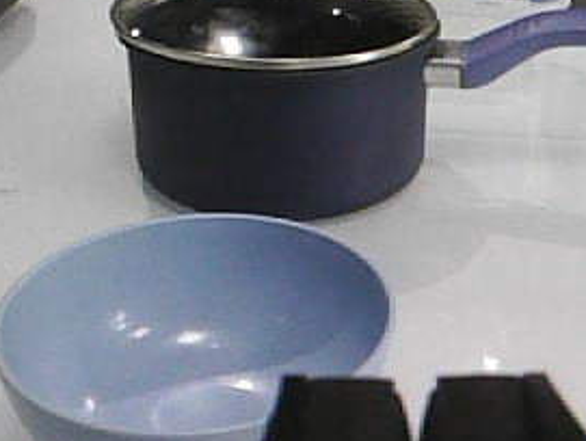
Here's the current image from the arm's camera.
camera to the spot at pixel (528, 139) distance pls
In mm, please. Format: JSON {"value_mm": 648}
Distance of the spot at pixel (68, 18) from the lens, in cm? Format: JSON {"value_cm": 84.9}
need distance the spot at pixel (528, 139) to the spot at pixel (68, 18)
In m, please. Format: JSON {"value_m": 0.394}
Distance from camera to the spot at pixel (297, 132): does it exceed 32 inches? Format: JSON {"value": false}
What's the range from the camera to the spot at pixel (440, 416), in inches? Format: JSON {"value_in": 4.2}
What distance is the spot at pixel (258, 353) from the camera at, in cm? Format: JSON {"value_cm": 44.3}
